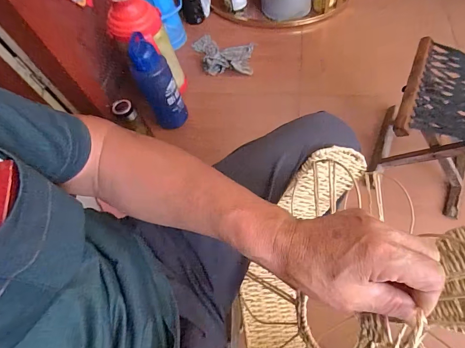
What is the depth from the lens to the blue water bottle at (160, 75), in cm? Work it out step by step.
Edge pixels: (132, 34), (178, 128)
Actual size across the view ≈ 31.7 cm
Size in pixels = √((178 − 132)² + (128 − 34)²) = 105 px
Focal length ≈ 310 px
Distance = focal length × actual size / size in pixels = 310 × 31.7 / 105 = 93.6 cm
